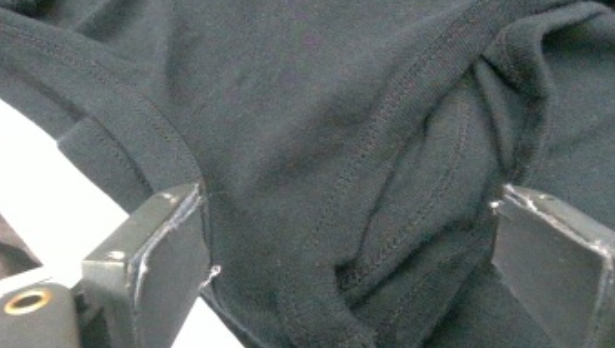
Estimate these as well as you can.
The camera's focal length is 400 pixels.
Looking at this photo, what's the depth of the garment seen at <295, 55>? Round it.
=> 17 centimeters
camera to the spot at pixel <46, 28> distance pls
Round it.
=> 17 centimeters
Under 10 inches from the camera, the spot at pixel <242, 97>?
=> yes
